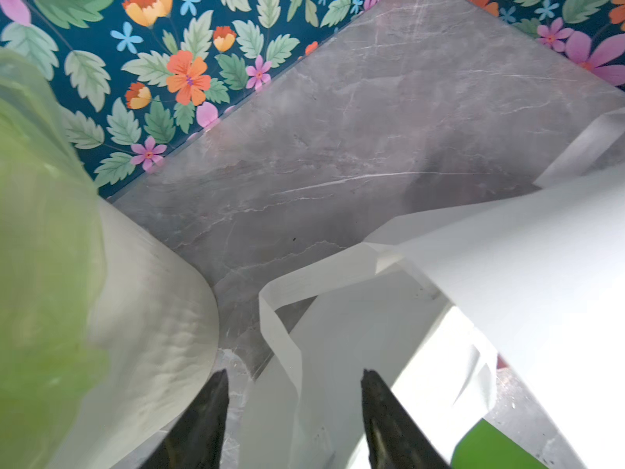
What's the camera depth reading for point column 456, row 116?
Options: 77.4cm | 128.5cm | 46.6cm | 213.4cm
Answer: 46.6cm
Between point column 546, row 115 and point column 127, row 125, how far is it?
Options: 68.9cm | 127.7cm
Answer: 68.9cm
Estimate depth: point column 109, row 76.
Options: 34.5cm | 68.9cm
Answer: 34.5cm
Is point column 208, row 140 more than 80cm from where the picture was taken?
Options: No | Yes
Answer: No
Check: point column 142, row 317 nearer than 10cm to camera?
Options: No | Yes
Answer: No
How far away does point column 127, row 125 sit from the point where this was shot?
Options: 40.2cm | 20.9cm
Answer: 40.2cm
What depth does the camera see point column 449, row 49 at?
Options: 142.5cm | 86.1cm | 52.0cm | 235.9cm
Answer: 52.0cm
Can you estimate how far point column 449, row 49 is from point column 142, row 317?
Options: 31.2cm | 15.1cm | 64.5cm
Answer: 64.5cm
